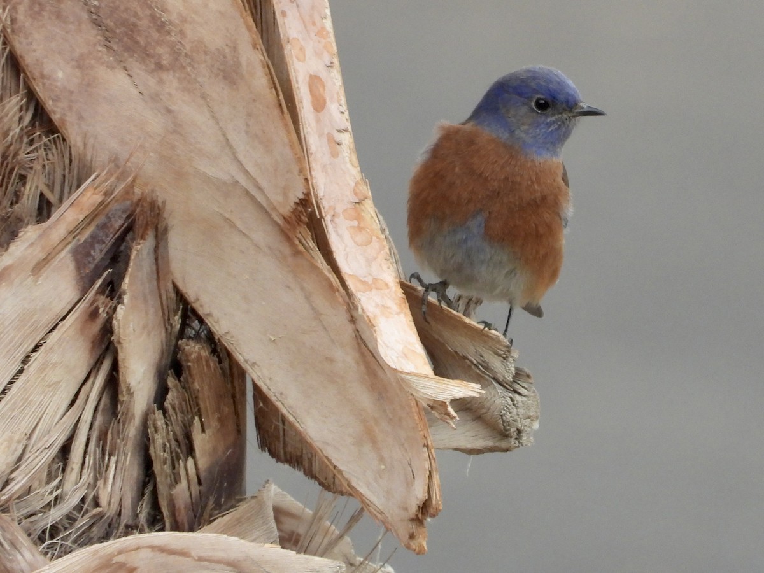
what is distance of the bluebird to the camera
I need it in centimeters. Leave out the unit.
50.7
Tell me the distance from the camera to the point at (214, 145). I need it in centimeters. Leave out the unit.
33.1
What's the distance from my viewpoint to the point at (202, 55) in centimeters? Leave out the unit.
33.1
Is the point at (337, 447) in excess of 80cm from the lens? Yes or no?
No
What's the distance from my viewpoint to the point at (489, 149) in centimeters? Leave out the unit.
51.6
